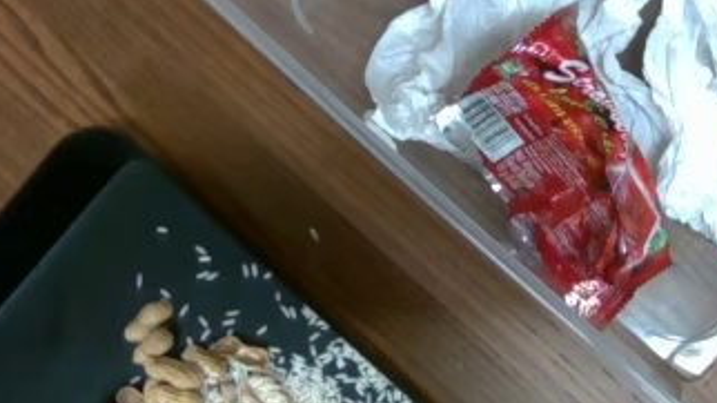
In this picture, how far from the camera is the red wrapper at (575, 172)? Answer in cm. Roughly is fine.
30 cm

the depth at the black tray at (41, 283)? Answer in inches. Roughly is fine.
15 in

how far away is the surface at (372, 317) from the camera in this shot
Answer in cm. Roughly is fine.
35 cm

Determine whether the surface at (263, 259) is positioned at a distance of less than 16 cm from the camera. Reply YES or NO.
NO

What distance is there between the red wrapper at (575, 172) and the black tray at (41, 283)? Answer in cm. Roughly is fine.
27 cm

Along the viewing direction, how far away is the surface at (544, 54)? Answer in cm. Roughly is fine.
27 cm

